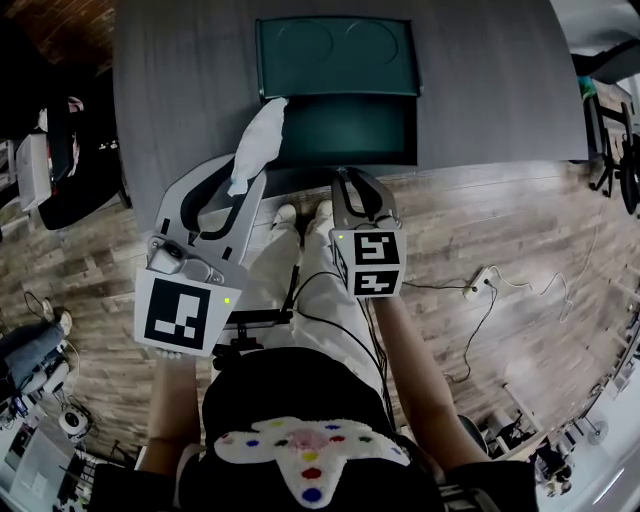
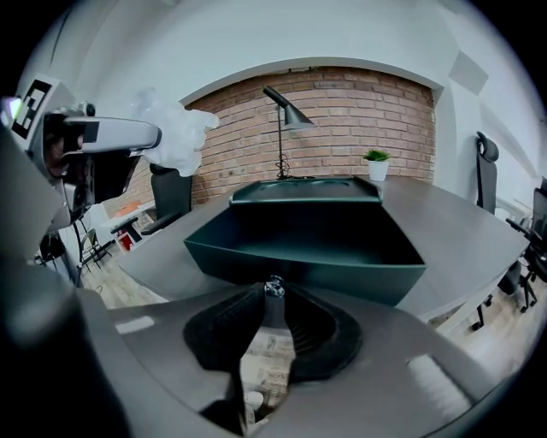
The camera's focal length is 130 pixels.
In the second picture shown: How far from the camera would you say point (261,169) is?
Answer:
84.8 centimetres
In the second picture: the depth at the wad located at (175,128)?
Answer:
10.5 centimetres
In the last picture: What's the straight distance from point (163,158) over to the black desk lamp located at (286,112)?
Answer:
64.8 centimetres
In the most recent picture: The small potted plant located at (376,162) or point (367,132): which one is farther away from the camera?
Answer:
Point (367,132)
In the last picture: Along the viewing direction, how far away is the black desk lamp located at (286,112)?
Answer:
53.1 centimetres
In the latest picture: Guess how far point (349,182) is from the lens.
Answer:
24.2 centimetres
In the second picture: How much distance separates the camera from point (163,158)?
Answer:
11.1 centimetres
